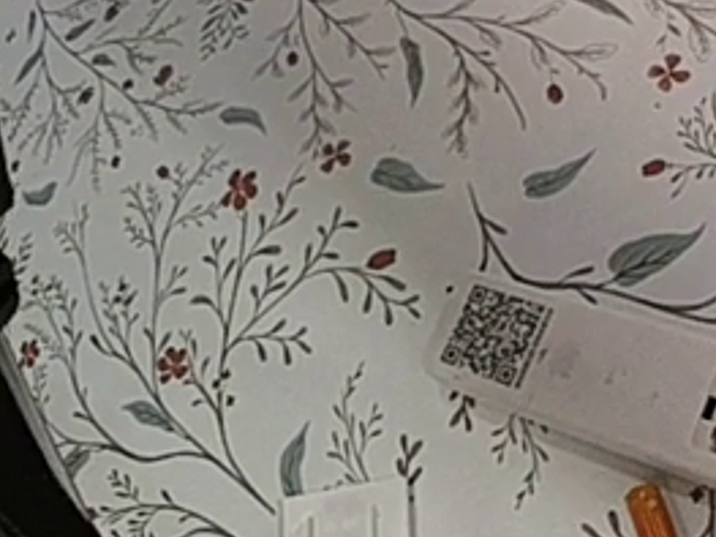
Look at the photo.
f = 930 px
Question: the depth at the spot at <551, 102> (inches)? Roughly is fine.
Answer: Approx. 13 inches.

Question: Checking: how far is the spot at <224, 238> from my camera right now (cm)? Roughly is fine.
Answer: Approx. 37 centimeters.

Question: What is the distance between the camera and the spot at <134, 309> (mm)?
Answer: Approx. 385 millimeters.

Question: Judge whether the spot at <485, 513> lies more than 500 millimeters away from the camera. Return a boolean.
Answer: False

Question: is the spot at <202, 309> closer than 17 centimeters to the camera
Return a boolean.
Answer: False

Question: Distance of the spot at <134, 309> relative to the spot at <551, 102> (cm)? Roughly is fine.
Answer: Approx. 19 centimeters.

